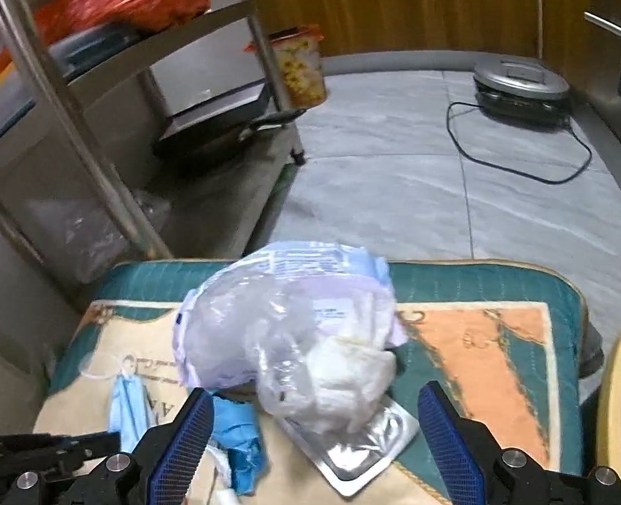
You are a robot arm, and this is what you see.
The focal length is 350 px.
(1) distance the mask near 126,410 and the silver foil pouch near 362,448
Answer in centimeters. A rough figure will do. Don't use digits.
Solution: Nineteen centimetres
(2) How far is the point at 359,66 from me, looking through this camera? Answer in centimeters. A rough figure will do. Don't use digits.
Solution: One hundred thirty-six centimetres
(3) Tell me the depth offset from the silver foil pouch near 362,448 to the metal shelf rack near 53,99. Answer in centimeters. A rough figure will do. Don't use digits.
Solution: Five centimetres
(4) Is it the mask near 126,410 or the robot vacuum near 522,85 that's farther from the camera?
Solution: The robot vacuum
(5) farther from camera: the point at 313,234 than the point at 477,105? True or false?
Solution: False
